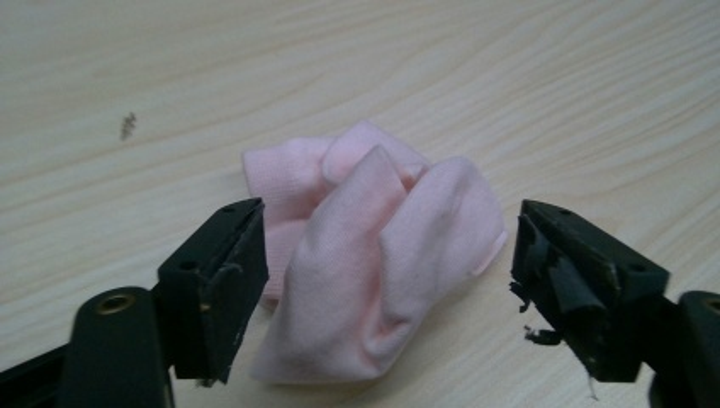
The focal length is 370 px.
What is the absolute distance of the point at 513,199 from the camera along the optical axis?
17.8 cm

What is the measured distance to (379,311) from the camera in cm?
11.6

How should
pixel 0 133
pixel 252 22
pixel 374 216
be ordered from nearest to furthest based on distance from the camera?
1. pixel 374 216
2. pixel 0 133
3. pixel 252 22

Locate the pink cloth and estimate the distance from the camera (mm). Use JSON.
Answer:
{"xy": [374, 255], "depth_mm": 116}

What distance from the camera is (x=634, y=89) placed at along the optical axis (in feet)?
0.717

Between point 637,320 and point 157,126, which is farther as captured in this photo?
point 157,126

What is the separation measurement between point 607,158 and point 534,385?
0.409ft

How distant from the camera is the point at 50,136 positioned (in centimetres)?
17.3

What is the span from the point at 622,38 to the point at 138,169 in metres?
0.297

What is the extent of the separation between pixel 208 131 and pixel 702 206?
250 millimetres

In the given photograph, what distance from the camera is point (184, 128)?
0.181 m

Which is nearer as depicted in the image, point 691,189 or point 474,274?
point 474,274

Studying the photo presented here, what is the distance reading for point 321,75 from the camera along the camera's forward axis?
0.667 feet

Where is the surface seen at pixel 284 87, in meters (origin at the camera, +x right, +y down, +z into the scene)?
(-0.041, -0.063, 0.198)

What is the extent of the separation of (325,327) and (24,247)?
0.438ft

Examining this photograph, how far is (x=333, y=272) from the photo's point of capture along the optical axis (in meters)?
0.111

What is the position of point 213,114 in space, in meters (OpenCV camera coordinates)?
(-0.074, -0.045, 0.186)

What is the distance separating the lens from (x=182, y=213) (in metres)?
0.162
